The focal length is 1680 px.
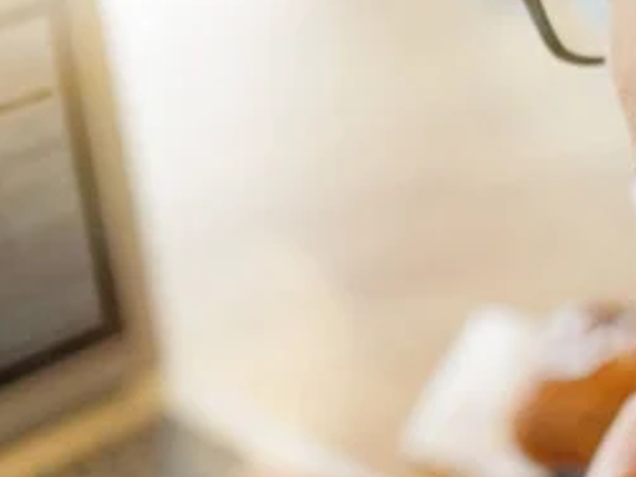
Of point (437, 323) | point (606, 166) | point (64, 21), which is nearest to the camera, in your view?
point (64, 21)

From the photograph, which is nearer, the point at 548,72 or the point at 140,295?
the point at 140,295

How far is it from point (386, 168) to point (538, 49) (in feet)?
0.86

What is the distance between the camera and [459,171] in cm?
138

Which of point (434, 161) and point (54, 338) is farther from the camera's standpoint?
point (434, 161)

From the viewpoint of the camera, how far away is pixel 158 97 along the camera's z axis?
1.51 metres

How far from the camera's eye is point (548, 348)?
108cm

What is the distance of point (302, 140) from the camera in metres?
1.44

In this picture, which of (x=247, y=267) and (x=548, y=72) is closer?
(x=247, y=267)

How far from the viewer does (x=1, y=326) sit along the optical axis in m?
0.98

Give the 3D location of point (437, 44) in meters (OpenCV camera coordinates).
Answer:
(0.11, -0.18, 1.59)

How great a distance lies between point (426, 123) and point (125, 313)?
50cm

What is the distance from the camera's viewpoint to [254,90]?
1518 mm

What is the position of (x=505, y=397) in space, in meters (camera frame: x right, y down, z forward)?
(0.12, 0.10, 1.04)

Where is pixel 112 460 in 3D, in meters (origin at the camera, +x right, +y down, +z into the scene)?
(-0.12, 0.13, 1.01)

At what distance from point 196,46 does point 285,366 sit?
21.6 inches

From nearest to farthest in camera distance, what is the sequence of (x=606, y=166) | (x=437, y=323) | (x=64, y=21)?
(x=64, y=21), (x=437, y=323), (x=606, y=166)

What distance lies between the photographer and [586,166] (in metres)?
1.38

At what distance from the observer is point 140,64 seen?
5.13 ft

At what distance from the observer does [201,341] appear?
1156mm

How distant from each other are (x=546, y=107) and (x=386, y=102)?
139 millimetres

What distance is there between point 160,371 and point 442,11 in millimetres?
682

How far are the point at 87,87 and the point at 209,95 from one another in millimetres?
522
